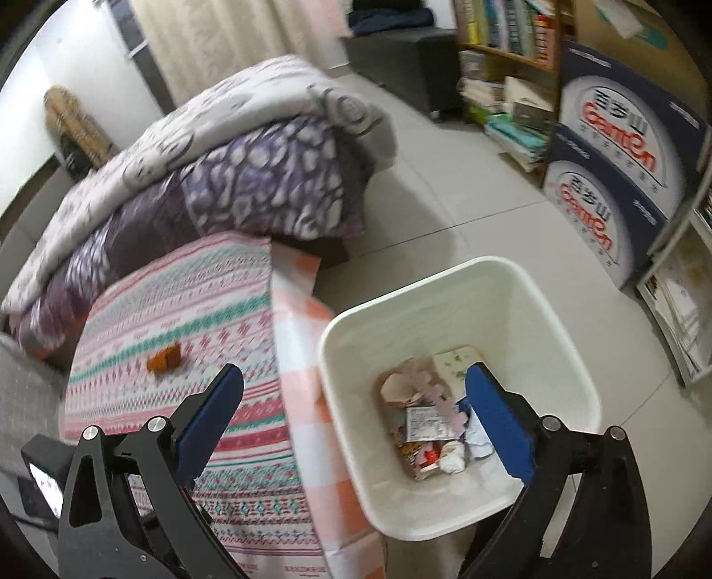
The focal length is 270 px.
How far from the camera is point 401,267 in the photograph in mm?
612

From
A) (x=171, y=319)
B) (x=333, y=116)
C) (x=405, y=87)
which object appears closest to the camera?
(x=171, y=319)

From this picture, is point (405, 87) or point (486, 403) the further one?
point (405, 87)

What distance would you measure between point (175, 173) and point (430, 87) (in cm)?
92.2

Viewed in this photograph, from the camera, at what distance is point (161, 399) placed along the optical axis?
10.31 inches

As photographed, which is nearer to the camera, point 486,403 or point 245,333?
point 486,403

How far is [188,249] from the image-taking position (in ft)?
1.34

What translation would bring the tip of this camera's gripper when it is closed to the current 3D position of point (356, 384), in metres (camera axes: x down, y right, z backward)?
(0.077, -0.001, -0.191)

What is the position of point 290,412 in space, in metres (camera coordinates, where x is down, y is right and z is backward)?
(0.110, -0.060, -0.226)

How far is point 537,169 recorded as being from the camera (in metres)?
0.63

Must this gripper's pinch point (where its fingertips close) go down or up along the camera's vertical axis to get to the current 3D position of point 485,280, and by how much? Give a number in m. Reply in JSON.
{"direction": "up", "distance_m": 0.047}

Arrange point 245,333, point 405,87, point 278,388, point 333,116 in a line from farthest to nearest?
point 405,87
point 333,116
point 245,333
point 278,388

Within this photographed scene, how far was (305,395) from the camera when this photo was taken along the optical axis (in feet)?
0.77

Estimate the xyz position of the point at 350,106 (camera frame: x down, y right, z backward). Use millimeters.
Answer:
(-316, -10, -395)

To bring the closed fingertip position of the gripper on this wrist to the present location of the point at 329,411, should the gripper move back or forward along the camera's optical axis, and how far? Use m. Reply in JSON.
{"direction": "forward", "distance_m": 0.098}

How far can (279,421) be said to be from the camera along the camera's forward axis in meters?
0.22

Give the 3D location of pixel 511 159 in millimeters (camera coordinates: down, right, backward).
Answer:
(-444, 523, -741)

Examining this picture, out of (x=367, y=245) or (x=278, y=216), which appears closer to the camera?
(x=278, y=216)

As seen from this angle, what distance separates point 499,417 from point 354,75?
93.58 inches

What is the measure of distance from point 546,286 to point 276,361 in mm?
556

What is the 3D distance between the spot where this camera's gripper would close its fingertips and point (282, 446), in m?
0.14

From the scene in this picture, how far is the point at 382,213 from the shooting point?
2.362ft

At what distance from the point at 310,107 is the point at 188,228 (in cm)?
30.2

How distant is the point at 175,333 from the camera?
0.30 metres

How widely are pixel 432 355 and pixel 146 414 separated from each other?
42.5 centimetres

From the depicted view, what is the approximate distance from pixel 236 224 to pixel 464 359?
445 millimetres

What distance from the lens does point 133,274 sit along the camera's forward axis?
424mm
